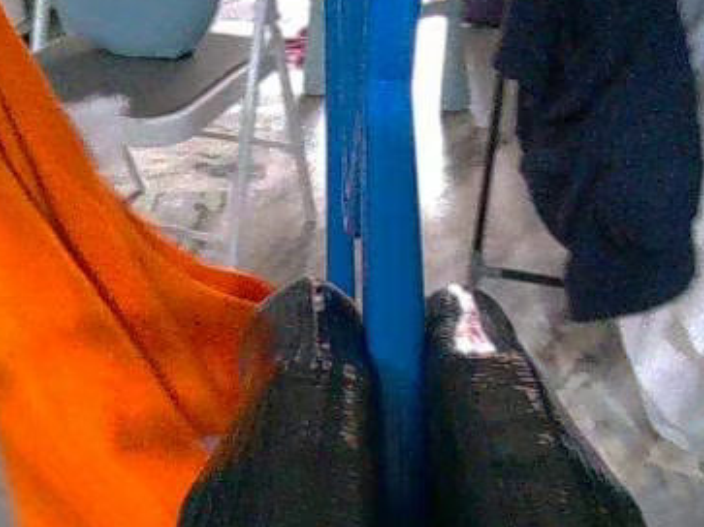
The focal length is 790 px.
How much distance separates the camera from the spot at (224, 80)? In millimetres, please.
1079

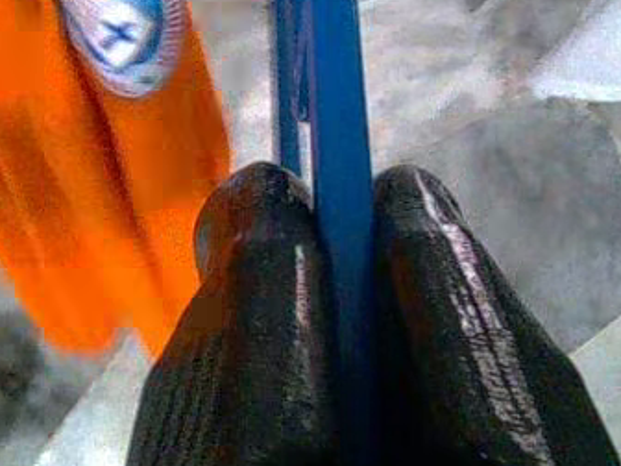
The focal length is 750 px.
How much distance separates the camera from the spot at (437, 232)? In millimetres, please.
76

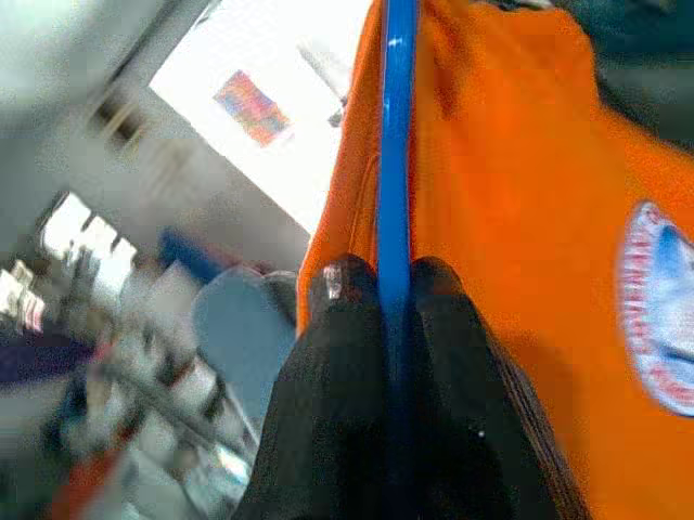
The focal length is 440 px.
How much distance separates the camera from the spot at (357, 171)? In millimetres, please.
112

